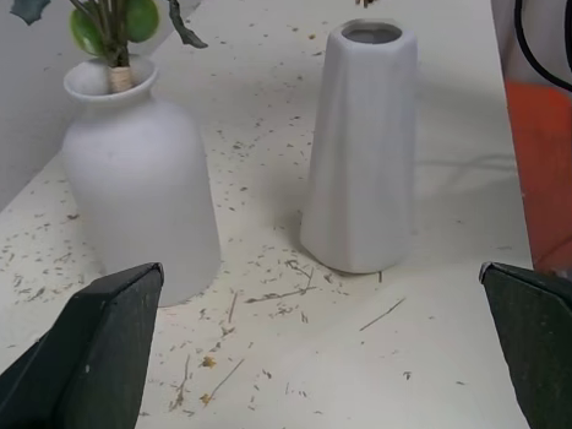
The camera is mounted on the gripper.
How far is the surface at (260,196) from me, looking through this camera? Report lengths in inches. 14.5 in
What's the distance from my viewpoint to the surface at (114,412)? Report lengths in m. 0.072 m
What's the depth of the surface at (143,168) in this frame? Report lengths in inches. 9.1 in
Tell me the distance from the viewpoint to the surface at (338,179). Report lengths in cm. 26.6 cm
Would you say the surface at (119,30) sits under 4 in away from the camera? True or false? False
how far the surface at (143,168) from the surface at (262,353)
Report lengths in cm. 11.9 cm
